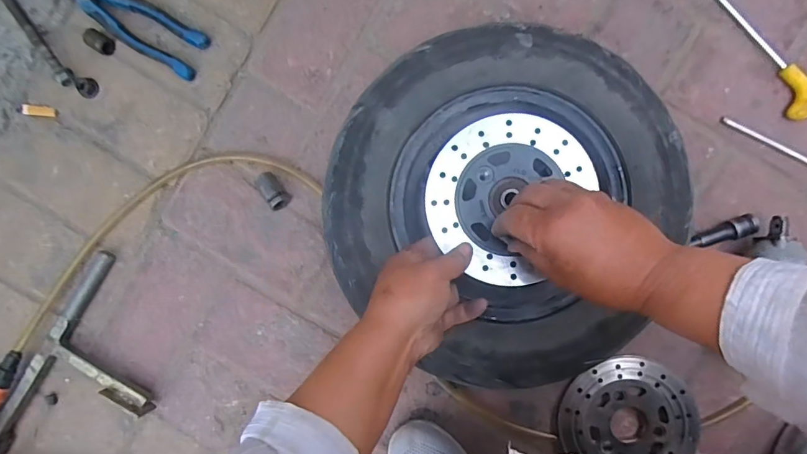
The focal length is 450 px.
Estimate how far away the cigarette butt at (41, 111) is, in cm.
52.5
